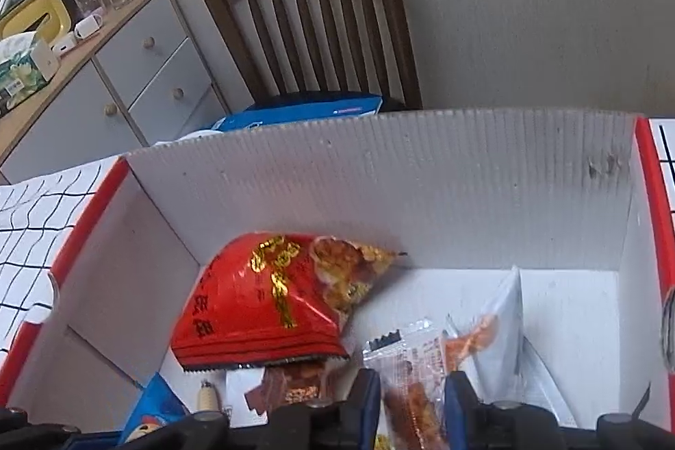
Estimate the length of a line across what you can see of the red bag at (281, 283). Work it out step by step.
Real size ≈ 5.9 cm
Endpoints: (278, 234), (287, 361)
Size in the image = √((287 - 278)² + (361 - 234)²) = 127 px
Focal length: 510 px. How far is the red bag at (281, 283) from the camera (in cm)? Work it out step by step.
Depth = focal length · real size / size in the image = 510 · 5.9 / 127 = 23.7 cm
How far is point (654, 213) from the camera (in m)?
0.16
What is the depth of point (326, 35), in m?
0.94
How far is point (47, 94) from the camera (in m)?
0.61
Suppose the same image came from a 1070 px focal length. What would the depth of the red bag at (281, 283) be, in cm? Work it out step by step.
Depth = focal length · real size / size in the image = 1070 · 5.9 / 127 = 49.7 cm
